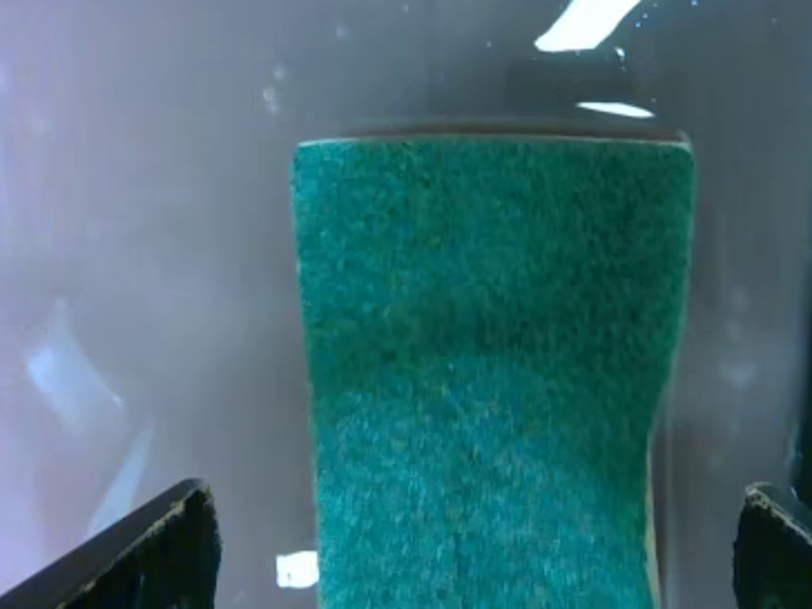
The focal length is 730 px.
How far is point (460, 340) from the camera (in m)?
0.11
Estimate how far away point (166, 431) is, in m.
0.14
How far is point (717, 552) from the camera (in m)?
0.14
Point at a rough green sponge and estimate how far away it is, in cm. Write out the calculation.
Position in the image: (491, 248)
Endpoints: (312, 398), (658, 396)
Apparent size = √((658 - 312)² + (398 - 396)²) = 346 px
True size ≈ 5.3 cm
Depth = focal length × true size / apparent size = 730 × 5.3 / 346 = 11.2 cm
